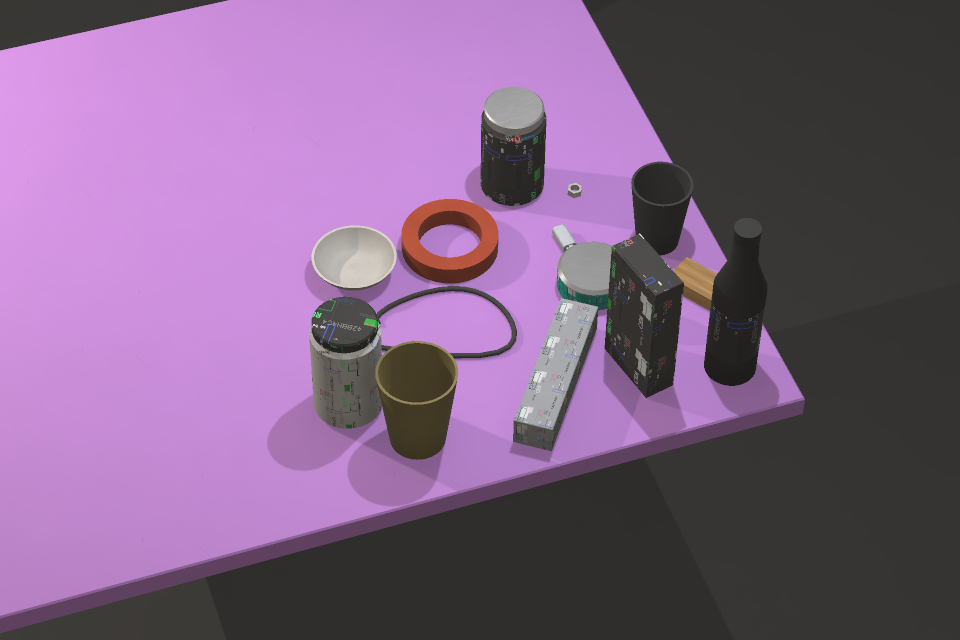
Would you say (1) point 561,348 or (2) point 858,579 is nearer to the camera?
(1) point 561,348

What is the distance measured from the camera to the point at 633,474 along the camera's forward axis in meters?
3.74

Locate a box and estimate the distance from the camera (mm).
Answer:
(555,374), 2782 mm

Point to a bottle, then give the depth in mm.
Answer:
(737, 310), 2727 mm

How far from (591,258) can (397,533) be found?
0.89 meters

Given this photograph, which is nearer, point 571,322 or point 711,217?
point 571,322

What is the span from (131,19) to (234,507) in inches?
74.01

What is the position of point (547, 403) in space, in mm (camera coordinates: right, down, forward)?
(75, 93, 2754)

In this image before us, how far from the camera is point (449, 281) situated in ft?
9.58

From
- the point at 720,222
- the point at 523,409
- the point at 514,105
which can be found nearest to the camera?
the point at 523,409

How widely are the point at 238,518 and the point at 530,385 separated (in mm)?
358

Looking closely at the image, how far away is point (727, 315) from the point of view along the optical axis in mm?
2738

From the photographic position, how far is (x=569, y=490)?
3717 millimetres

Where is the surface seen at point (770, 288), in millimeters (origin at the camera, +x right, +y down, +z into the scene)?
(468, -51, 3989)

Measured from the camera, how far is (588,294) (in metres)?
2.87

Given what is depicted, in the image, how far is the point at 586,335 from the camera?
2820mm

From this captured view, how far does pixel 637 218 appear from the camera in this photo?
2922mm

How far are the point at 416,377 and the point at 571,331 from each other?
197mm

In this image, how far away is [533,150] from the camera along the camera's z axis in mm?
2939
